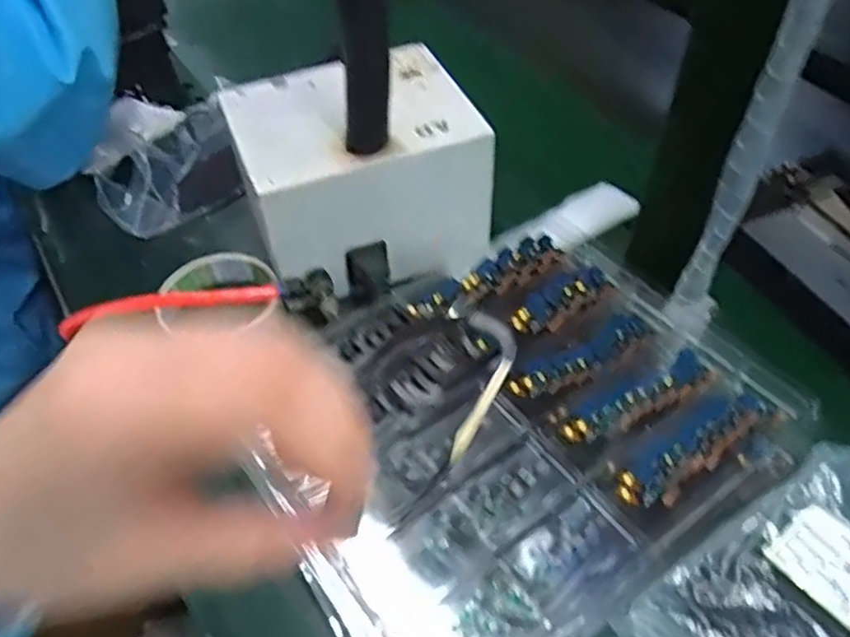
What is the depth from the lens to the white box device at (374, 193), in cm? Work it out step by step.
Edges: (248, 198), (494, 139)
Actual size parallel to the image plane ≈ 17.9 cm
Apparent size = √((494 − 248)² + (198 − 139)²) = 253 px
Focal length ≈ 660 px
Depth = focal length × actual size / apparent size = 660 × 17.9 / 253 = 46.7 cm
